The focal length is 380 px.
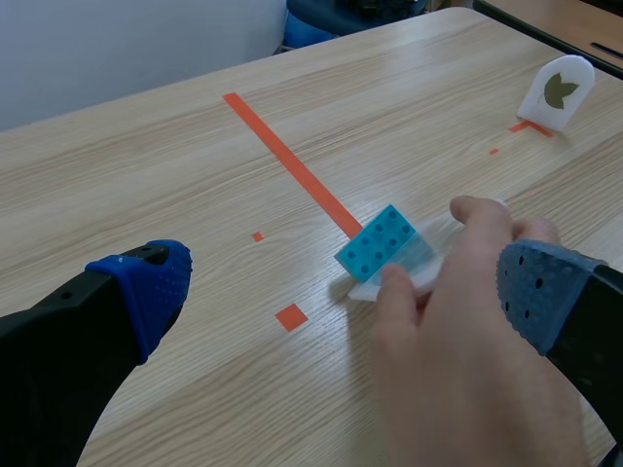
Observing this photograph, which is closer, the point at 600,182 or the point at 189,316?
the point at 189,316

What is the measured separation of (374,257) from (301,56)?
16.04 inches

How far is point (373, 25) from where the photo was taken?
4.351 ft

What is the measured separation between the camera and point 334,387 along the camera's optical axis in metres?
0.284

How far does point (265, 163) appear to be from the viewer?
0.431 meters

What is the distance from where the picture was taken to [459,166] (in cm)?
44.4

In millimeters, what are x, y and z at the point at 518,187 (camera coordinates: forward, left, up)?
(427, -228, 60)

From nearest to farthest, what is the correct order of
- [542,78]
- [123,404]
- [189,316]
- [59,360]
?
1. [59,360]
2. [123,404]
3. [189,316]
4. [542,78]

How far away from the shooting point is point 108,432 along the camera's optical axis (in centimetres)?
25.9

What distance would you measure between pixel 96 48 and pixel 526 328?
111.8 cm

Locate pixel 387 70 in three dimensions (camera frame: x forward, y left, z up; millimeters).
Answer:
(573, -110, 257)

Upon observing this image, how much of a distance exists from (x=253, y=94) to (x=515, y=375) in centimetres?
47.1

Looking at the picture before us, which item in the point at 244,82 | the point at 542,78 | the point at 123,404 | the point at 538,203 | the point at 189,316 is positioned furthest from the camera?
the point at 244,82

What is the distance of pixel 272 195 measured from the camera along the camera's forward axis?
40.2 centimetres

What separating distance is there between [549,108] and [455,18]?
322 mm

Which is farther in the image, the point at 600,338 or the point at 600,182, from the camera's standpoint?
the point at 600,182

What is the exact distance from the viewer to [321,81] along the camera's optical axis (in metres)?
0.545

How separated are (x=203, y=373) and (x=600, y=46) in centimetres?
82.2

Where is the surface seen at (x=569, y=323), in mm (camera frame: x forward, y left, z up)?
(85, -57, -19)

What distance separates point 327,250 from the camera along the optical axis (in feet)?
1.185

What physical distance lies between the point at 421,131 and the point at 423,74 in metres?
0.145

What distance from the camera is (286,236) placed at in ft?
1.211

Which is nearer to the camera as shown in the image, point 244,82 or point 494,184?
point 494,184
